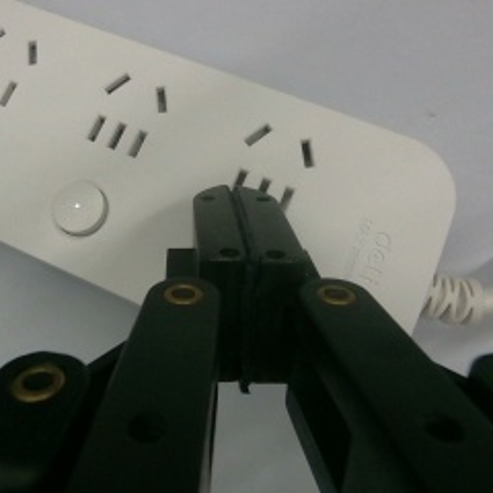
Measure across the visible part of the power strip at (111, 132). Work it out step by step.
Physical size ≈ 6.8 cm
Opposite edges: (64, 269), (141, 45)
Apparent size = √((141 - 64)² + (269 - 45)²) = 237 px
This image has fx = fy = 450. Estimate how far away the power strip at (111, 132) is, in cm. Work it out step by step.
Distance from the camera = focal length × physical size / apparent size = 450 × 6.8 / 237 = 12.9 cm
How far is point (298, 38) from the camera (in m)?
0.161
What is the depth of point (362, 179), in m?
0.115
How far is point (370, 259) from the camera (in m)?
0.111
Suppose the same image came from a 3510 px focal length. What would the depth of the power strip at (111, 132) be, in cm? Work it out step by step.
Distance from the camera = focal length × physical size / apparent size = 3510 × 6.8 / 237 = 100.7 cm
